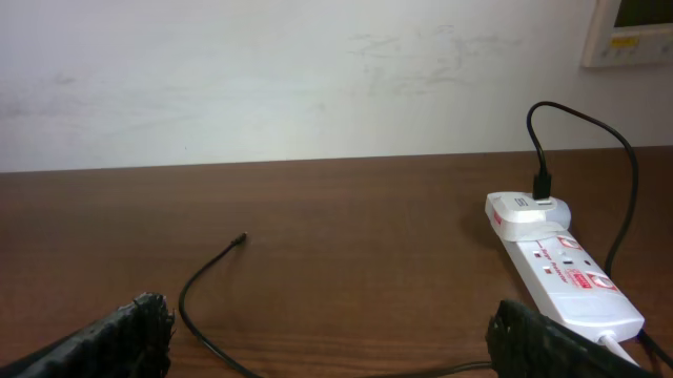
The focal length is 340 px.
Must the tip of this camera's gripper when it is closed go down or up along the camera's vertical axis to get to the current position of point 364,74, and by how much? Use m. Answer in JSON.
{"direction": "up", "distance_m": 0.223}

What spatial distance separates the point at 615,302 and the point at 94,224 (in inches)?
24.17

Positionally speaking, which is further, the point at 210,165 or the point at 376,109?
the point at 210,165

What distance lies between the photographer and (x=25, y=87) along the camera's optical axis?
0.612 metres

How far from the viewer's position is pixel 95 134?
0.645 m

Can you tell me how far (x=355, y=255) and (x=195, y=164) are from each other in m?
0.420

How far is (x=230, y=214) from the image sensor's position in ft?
1.589

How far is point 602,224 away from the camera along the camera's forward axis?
40.0 cm

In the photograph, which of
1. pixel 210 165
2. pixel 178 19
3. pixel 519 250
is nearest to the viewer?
pixel 519 250

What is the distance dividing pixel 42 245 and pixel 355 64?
52.0cm

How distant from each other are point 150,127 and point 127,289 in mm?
366

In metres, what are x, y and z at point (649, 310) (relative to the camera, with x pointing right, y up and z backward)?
(0.272, -0.105, -0.291)

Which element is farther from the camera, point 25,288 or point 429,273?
point 25,288

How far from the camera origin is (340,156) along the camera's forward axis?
63.2cm

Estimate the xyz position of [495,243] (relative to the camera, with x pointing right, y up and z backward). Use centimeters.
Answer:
(18.4, -6.3, -38.5)

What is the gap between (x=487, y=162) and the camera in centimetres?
57.5

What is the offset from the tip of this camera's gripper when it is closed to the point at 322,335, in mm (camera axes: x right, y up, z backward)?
(-9, -93, -199)

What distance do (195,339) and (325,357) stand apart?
0.389ft

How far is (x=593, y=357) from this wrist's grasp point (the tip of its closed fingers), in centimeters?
5.8

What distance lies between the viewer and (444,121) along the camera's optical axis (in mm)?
589

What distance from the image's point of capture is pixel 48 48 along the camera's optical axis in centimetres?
57.6

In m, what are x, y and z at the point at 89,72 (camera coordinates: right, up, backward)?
(-0.426, 0.201, -0.591)

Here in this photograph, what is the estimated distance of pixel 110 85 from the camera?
599mm

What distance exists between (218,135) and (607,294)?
59.1 cm

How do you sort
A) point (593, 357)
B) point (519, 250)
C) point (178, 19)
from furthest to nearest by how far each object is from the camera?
point (178, 19) → point (519, 250) → point (593, 357)

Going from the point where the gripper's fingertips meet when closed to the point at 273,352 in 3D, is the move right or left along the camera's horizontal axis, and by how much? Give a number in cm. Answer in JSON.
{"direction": "left", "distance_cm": 4.9}

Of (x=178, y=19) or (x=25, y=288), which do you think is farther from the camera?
(x=178, y=19)
